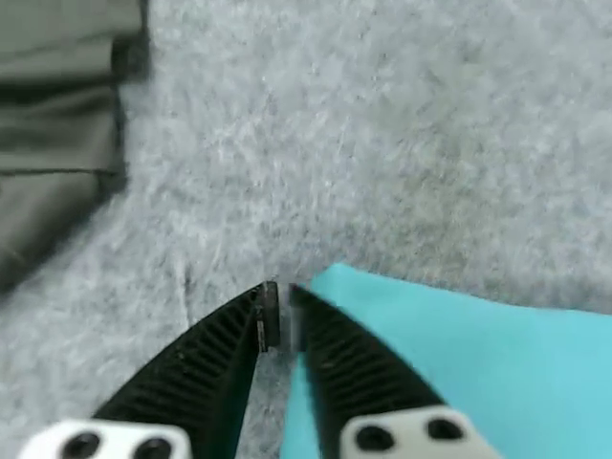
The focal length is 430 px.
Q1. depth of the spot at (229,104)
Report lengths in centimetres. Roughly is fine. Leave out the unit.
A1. 14

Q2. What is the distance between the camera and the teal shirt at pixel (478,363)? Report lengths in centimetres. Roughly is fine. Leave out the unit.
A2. 14

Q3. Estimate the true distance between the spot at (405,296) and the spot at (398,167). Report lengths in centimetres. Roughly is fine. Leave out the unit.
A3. 4

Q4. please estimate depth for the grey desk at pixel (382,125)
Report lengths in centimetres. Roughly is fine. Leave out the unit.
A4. 15

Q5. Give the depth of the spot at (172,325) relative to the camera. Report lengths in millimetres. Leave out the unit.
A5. 134

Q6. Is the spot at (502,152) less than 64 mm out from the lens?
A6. Nope.

